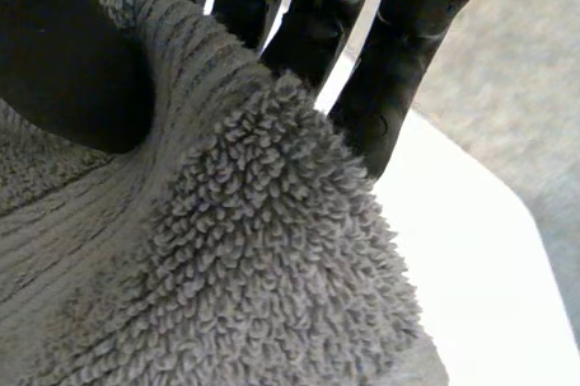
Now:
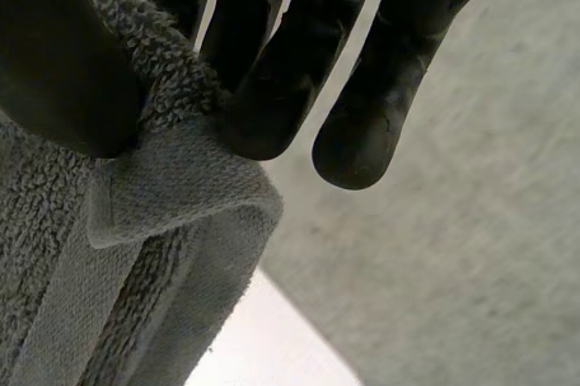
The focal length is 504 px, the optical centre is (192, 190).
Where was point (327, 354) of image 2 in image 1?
[472, 166]
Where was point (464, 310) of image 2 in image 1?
out of view
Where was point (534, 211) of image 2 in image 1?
out of view
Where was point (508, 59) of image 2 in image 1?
out of view
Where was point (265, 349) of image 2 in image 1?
[412, 158]
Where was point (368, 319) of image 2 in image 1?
[522, 113]
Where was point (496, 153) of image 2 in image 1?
out of view
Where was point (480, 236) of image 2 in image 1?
out of view
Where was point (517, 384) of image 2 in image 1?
out of view
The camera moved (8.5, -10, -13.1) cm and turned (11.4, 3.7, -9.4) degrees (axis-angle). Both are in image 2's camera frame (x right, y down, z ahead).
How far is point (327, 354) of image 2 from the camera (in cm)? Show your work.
In image 1: (472, 166)
Lens distortion: small
Corrected for the turn = (472, 166) rotated by (-11.4, -3.7, 9.4) degrees = (428, 309)
Parallax in x = 428 - 327 = 101 px
Pixels from centre = 428 - 192 = 236 px
Depth = (focal length * move right - pixels from centre * move ahead) / parallax = (504 * 8.5 - 236 * (-13.1)) / 101 = (4284 - (-3091.6)) / 101 = 7375.6 / 101 = 73.0 cm
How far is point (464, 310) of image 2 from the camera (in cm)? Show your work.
In image 1: out of view, so can't triangulate
Estimated depth ≈ 66.7 cm
